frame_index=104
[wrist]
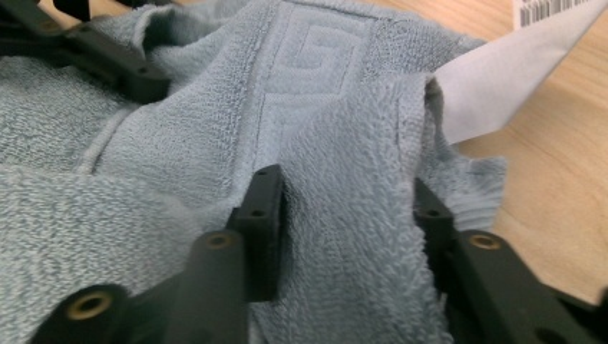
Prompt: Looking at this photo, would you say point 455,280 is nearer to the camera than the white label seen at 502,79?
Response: yep

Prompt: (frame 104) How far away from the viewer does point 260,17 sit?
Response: 19.0 centimetres

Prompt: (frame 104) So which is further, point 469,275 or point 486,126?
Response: point 486,126

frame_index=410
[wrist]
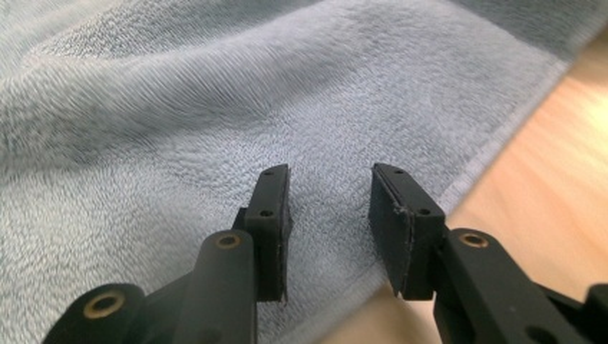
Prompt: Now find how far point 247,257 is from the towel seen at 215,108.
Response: 8.8 centimetres

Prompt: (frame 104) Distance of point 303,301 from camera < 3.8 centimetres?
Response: nope

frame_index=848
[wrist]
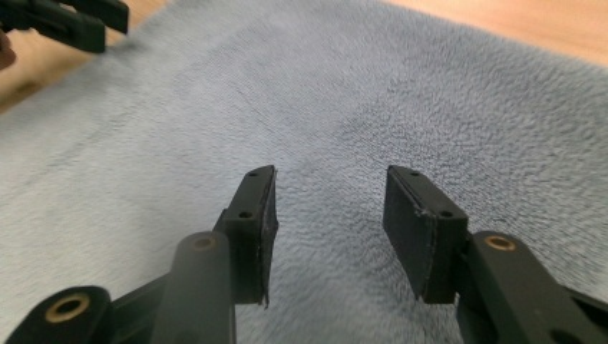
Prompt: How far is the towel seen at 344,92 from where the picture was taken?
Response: 19.3 centimetres

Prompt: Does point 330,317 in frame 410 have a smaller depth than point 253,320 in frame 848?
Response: yep

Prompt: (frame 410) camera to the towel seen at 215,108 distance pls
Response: 13.5 centimetres

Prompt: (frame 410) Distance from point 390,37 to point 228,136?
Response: 9.9 centimetres

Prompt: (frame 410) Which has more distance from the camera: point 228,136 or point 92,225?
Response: point 228,136

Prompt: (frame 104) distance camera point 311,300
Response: 8.4 centimetres

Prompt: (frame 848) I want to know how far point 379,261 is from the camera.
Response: 11.8 centimetres

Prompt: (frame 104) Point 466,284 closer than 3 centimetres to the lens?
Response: nope

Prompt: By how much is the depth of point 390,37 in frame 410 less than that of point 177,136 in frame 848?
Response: 4.0 centimetres

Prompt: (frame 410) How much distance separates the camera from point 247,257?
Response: 6.4 centimetres

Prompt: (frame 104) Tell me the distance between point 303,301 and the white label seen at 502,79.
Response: 11.7 centimetres

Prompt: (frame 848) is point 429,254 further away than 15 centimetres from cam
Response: nope

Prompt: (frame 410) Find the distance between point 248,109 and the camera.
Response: 13.4 centimetres

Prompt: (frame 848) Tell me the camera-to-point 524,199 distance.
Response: 13.6 centimetres

